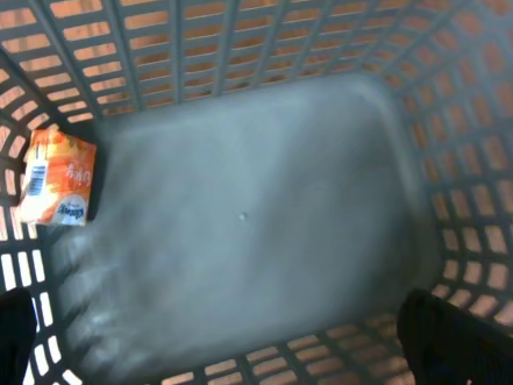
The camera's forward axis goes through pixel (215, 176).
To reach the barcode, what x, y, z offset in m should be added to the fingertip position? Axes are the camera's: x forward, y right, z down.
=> 0.204, -0.138, -0.040
